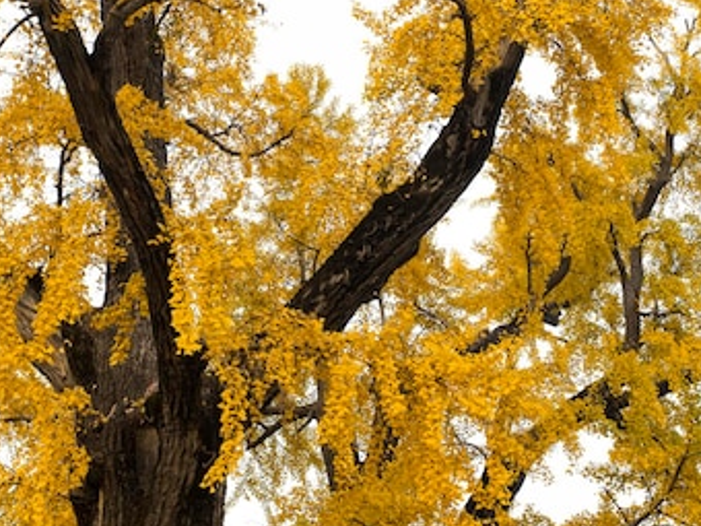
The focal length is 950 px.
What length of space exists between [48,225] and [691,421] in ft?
13.8

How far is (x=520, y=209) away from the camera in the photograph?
642 centimetres

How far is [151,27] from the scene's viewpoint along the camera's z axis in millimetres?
6664

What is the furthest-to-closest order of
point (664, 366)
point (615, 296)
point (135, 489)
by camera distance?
point (615, 296) > point (664, 366) > point (135, 489)

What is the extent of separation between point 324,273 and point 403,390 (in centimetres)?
101

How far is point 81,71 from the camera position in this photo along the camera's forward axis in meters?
4.42

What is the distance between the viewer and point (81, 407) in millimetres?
4596

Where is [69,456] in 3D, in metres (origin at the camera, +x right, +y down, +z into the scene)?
(-1.35, 0.93, 4.56)

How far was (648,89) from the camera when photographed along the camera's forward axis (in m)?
10.1

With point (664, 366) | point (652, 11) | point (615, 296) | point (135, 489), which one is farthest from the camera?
point (615, 296)

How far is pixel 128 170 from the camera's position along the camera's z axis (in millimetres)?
4412

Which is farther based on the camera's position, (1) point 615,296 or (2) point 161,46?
(1) point 615,296

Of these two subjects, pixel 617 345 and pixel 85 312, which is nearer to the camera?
pixel 85 312

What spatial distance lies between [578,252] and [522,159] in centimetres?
328

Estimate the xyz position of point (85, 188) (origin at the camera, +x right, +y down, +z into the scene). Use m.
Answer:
(-1.56, -0.44, 5.51)

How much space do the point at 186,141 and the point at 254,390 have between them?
213 cm

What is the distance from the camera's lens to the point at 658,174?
10.0 m

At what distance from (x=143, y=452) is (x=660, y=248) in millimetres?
6682

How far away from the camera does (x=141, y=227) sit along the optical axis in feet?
14.5

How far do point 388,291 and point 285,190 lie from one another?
5.32 ft

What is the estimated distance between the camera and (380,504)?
6469 millimetres

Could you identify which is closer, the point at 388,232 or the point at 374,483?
the point at 388,232

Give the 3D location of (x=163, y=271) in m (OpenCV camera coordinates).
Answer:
(-0.88, 0.04, 4.44)
